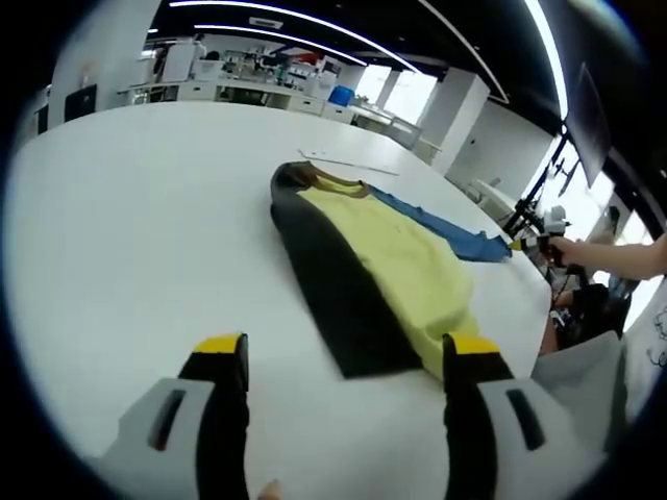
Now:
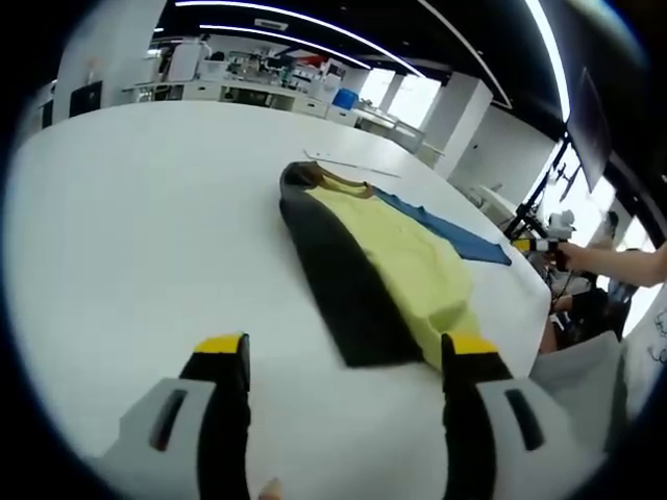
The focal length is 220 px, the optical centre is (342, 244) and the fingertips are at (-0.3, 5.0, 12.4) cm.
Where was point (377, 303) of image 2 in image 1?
[373, 311]
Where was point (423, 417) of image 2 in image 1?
[423, 418]
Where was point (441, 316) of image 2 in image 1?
[438, 325]
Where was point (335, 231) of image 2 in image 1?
[327, 235]
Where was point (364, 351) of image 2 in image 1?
[360, 361]
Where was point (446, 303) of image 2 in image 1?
[443, 313]
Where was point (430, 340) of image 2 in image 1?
[428, 348]
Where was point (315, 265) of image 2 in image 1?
[307, 270]
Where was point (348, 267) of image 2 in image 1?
[342, 272]
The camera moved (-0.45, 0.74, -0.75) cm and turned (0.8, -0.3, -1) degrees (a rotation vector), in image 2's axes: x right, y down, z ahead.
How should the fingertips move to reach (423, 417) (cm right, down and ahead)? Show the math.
Match in image 1: (423, 418)
Lens distortion: too large to triangulate
Depth ≈ 13.5 cm
Right of the camera ≈ 6.9 cm
Down from the camera ≈ 14.7 cm
From the fingertips = (right, down, depth) - fingertips = (6.9, 14.7, 13.5) - (-0.3, 5.0, 12.4) = (7.2, 9.7, 1.1) cm
Between the fingers? no
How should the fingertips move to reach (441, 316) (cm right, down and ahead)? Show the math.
Match in image 1: (438, 325)
Lens distortion: too large to triangulate
Depth ≈ 18.4 cm
Right of the camera ≈ 9.3 cm
Down from the camera ≈ 6.7 cm
From the fingertips = (right, down, depth) - fingertips = (9.3, 6.7, 18.4) - (-0.3, 5.0, 12.4) = (9.6, 1.7, 6.0) cm
Between the fingers? no
